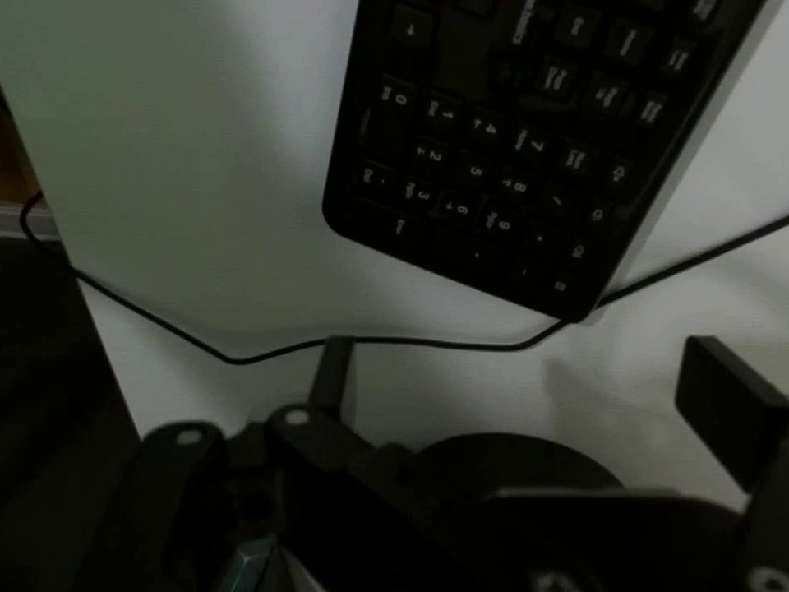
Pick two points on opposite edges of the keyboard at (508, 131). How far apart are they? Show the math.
Real size ~ 13.6 cm
Edges: (341, 101), (674, 162)
Size in pixels = sqrt((674 - 341)**2 + (162 - 101)**2) = 339 px
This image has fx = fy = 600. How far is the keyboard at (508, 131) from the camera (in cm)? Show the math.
Depth = focal length * real size / size in pixels = 600 * 13.6 / 339 = 24.1 cm
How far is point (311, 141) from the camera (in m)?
0.28
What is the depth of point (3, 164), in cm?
125.1
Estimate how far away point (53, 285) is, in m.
1.02
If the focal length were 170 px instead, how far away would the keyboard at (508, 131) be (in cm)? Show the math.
Depth = focal length * real size / size in pixels = 170 * 13.6 / 339 = 6.8 cm
